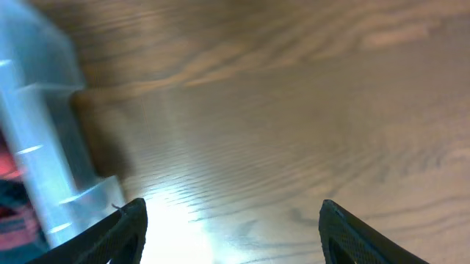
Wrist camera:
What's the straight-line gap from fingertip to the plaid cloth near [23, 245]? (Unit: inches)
7.2
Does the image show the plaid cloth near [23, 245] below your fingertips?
yes
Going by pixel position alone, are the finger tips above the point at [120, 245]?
yes
